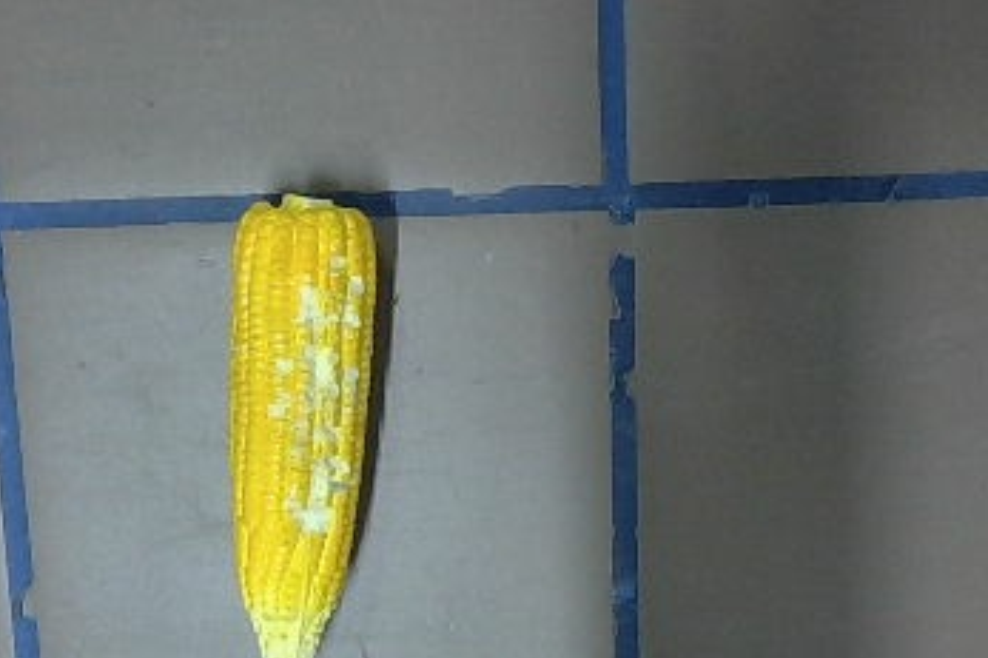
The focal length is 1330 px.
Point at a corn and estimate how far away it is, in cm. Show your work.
Location: (303, 326)
Edge pixels: (231, 437), (362, 441)
Size in pixels = √((362 - 231)² + (441 - 437)²) = 131 px
True size ≈ 4.6 cm
Distance = focal length · true size / size in pixels = 1330 · 4.6 / 131 = 46.7 cm
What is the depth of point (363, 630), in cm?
52.7
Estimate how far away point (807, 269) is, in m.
0.50
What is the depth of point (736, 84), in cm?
48.5
